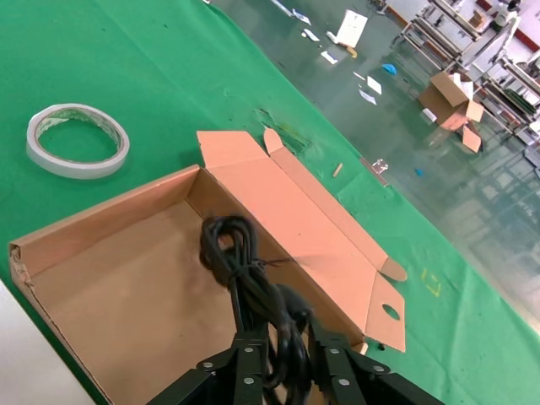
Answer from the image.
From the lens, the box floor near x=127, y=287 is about 282 millimeters away.
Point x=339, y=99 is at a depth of 2949 millimeters.
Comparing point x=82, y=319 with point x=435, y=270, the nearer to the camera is point x=82, y=319.
